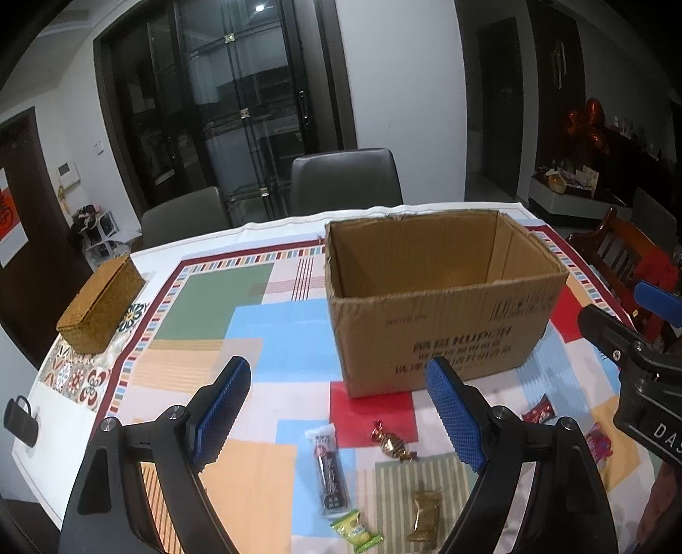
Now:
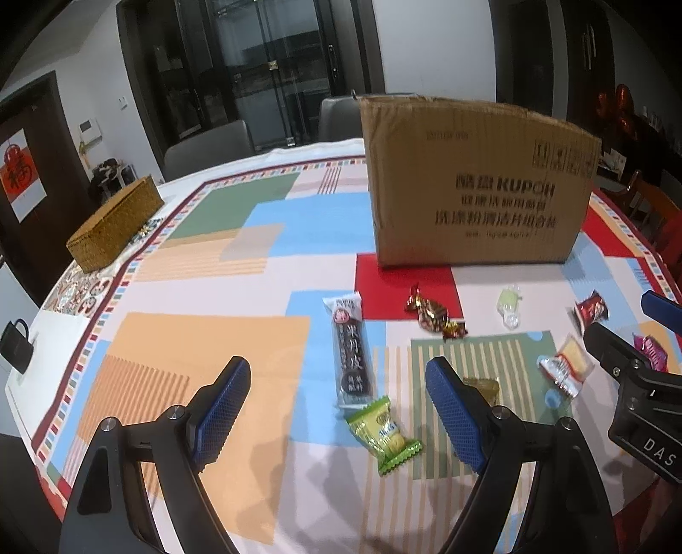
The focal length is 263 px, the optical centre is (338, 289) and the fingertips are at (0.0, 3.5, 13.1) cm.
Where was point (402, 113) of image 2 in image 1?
[363, 309]
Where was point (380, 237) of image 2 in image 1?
[348, 383]
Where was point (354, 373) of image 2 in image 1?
[332, 495]
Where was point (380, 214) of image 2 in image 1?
[347, 371]
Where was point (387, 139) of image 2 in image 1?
[350, 328]
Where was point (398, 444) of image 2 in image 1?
[365, 538]
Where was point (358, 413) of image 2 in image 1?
[336, 520]
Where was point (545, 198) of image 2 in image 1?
[501, 337]
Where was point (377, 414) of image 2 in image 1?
[350, 520]
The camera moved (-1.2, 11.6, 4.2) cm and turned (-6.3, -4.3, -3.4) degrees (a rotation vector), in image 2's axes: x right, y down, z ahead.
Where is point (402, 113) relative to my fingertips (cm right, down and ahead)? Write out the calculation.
Match in image 1: (363, 309)
Lens distortion: too large to triangulate
Estimated depth ~ 14.9 cm
Right of the camera ~ 4.5 cm
Down from the camera ~ -12.2 cm
From the fingertips = (right, down, depth) - fingertips = (4.5, -12.2, 14.9) - (0.0, 3.5, 13.1) = (4.5, -15.7, 1.8) cm
Between the fingers? no
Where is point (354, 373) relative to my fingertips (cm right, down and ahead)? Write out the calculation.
Match in image 1: (332, 495)
Lens distortion: too large to triangulate
Estimated depth ~ 17.1 cm
Right of the camera ~ 1.1 cm
Down from the camera ~ 5.7 cm
From the fingertips = (right, down, depth) - fingertips = (1.1, 5.7, 17.1) - (0.0, 3.5, 13.1) = (1.1, 2.2, 4.0) cm
Between the fingers? no
